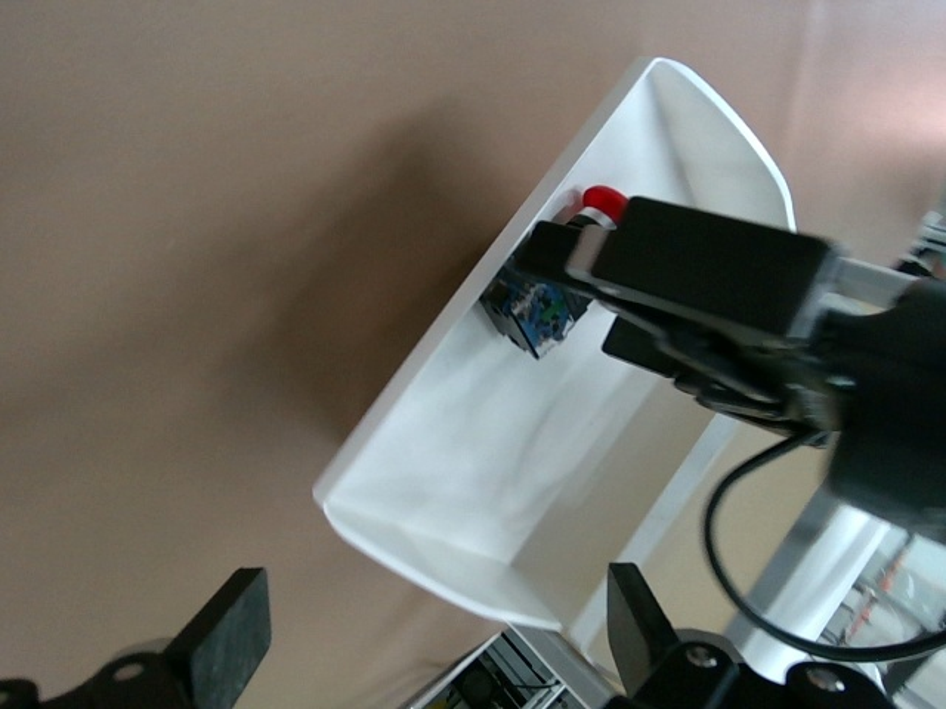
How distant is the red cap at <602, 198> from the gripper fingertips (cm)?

Approx. 18.9 centimetres.

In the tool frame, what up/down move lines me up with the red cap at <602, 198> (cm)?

13.0 centimetres up.

